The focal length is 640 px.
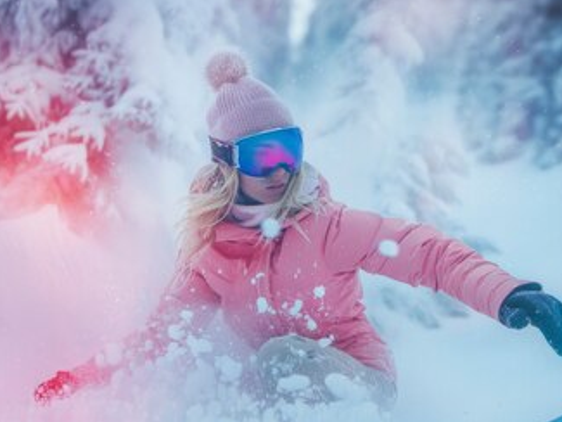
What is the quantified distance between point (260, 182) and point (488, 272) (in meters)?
1.09

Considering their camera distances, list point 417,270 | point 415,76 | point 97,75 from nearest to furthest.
point 417,270 → point 97,75 → point 415,76

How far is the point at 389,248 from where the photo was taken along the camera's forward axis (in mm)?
2716

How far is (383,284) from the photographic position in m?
5.43

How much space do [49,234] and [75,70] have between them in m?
1.33

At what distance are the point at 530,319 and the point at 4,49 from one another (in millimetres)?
4440

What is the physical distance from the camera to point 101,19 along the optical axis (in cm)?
495

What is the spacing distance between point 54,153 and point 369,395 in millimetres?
2879

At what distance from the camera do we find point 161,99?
15.3 feet

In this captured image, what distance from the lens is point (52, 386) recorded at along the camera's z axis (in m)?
2.80

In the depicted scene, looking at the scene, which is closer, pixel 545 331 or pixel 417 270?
pixel 545 331

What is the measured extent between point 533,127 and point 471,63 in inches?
86.7

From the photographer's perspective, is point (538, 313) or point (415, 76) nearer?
point (538, 313)

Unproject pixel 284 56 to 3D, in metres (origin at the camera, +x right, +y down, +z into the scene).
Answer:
(0.14, -5.23, 21.82)

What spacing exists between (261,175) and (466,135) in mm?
8514

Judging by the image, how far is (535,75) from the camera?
9873 millimetres

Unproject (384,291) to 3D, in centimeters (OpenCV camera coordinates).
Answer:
(89, 69, 541)

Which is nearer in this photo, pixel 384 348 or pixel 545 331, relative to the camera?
pixel 545 331

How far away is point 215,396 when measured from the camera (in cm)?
273

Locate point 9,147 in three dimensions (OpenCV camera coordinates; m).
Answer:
(-1.93, -0.45, 4.68)

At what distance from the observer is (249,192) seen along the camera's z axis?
9.64 feet

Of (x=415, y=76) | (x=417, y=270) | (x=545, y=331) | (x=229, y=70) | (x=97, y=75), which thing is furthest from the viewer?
(x=415, y=76)

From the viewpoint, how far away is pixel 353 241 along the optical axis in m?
2.78
